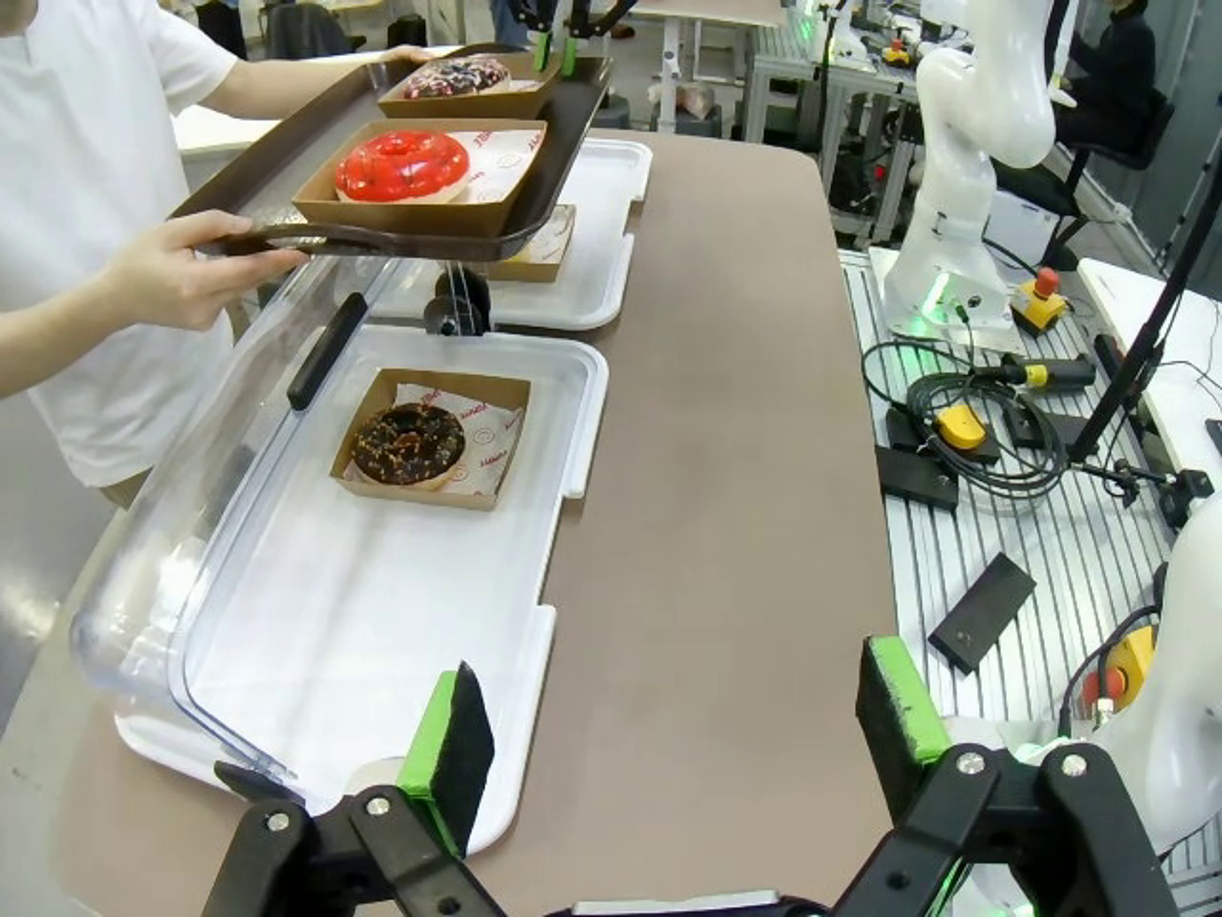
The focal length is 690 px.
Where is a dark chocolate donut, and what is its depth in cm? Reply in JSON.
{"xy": [409, 444], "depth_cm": 55.1}
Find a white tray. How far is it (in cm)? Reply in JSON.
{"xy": [608, 180], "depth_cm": 89.9}
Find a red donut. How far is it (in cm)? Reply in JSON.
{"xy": [417, 167], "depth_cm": 40.7}
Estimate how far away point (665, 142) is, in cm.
102.0
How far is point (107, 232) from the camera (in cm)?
50.4
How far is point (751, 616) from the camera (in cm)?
49.1
